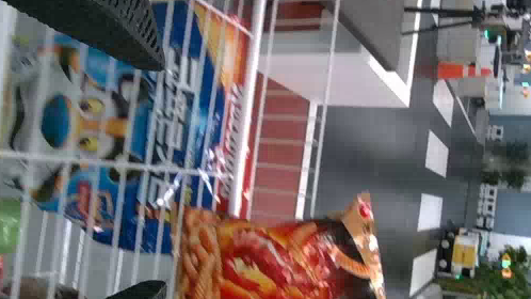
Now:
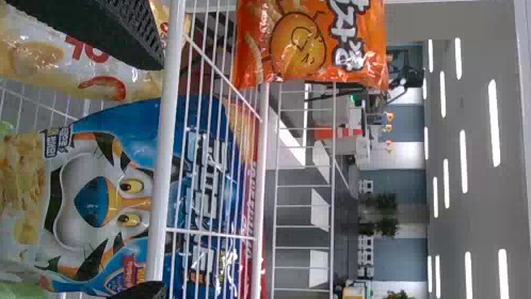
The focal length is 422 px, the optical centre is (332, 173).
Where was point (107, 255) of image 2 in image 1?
[63, 179]
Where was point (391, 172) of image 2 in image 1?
[527, 119]
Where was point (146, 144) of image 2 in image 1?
[105, 60]
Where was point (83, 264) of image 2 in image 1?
[41, 185]
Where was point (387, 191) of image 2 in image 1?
[518, 140]
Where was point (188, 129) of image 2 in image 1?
hidden
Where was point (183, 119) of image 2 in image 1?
hidden
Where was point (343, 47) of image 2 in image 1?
out of view
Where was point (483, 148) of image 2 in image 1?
out of view
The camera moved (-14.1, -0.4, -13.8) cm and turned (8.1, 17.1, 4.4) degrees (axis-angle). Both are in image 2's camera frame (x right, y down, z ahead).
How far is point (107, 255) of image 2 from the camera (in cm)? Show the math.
Match in image 1: (63, 179)
Lens distortion: small
With the camera's turn undone = (63, 179) rotated by (-8.1, -17.1, -4.4) degrees = (-168, 284)
Shift in x = -168 - 107 = -275 px
Pixels from centre = -168 - 332 = -500 px
Depth = (focal length × move right - pixels from centre × move ahead) / shift = (422 × (-14.1) - (-500) × (-13.8)) / (-275) = (-5950.2 - 6900) / (-275) = -12850.2 / (-275) = 46.7 cm
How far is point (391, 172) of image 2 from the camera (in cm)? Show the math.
Match in image 1: (527, 119)
Lens distortion: small
With the camera's turn undone = (527, 119) rotated by (-8.1, -17.1, -4.4) degrees = (386, 172)
Shift in x = 386 - 391 = -5 px, too small to triangulate
Estimated depth ≈ 892.7 cm
